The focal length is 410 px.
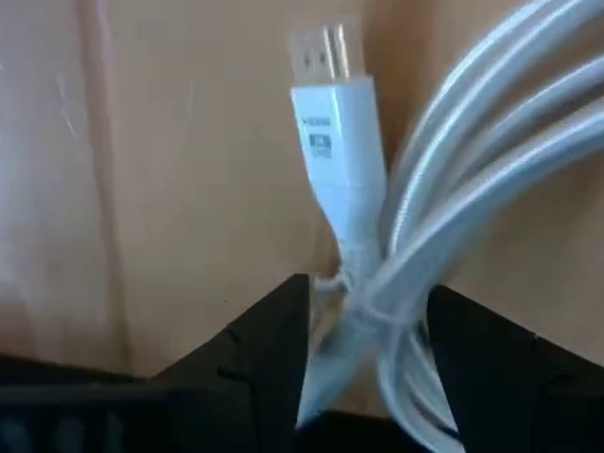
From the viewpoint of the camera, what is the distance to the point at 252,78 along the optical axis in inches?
3.65

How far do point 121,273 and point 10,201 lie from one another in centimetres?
3.4

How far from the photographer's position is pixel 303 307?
0.309ft

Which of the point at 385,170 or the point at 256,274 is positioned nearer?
the point at 385,170

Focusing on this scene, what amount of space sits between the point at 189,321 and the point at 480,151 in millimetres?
98

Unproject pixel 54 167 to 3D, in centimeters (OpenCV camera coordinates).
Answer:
(-6.3, -1.5, 10.9)

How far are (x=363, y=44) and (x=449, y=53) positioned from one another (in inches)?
0.74

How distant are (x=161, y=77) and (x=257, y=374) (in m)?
0.070

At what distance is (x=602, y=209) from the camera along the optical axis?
0.097 m

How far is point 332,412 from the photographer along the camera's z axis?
0.140m

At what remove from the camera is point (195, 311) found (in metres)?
0.128

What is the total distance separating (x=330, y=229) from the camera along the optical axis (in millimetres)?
109

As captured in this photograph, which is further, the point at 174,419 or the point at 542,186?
the point at 542,186

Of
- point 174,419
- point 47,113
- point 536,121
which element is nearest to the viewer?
point 174,419

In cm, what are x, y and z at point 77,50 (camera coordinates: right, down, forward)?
(-5.0, -3.9, 9.4)

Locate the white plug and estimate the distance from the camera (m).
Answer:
(337, 139), 0.082 m

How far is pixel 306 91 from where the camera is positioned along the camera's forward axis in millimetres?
83

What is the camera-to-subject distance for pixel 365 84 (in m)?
0.079
